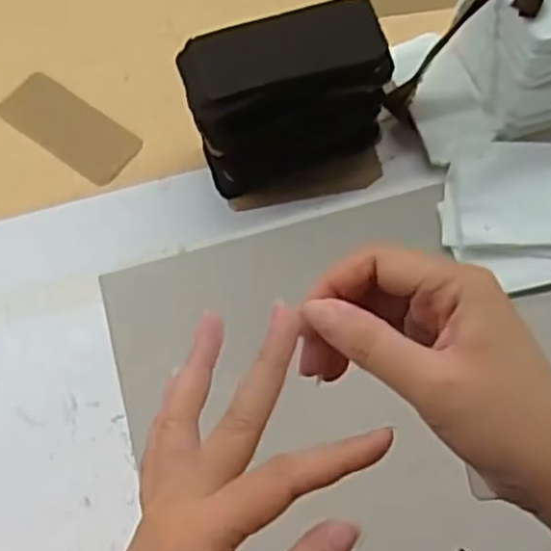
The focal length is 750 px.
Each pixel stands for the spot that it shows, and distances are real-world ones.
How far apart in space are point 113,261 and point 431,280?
1.681ft

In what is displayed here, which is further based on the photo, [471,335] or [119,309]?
[119,309]

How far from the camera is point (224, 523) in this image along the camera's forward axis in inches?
10.74

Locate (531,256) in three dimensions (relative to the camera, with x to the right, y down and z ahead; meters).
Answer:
(0.249, -0.019, 0.733)

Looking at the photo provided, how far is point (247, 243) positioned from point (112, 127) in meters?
0.205

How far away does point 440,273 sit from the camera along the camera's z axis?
299 mm

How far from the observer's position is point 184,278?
0.747 meters

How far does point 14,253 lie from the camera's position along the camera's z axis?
766 millimetres

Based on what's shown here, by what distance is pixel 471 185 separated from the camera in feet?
2.401

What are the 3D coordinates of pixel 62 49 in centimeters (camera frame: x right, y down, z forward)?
(-25.0, -26.4, 85.8)

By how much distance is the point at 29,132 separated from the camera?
0.815 m

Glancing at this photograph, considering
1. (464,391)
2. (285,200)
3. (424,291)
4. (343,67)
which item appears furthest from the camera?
(285,200)

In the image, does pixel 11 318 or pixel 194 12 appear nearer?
pixel 11 318

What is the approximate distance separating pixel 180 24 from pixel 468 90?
342 millimetres

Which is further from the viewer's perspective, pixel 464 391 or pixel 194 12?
pixel 194 12

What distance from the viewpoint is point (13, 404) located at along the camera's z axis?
0.712 meters

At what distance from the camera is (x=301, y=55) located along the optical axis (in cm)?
66.9

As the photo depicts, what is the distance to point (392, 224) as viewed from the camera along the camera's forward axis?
747 millimetres

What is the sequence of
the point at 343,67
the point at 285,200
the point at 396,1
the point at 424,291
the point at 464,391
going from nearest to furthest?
1. the point at 464,391
2. the point at 424,291
3. the point at 343,67
4. the point at 285,200
5. the point at 396,1

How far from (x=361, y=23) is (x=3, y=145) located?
411 mm

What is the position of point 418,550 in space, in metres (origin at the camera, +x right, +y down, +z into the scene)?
(0.112, 0.215, 0.598)

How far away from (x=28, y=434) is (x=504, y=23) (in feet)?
1.915

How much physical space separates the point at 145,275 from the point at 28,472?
213mm
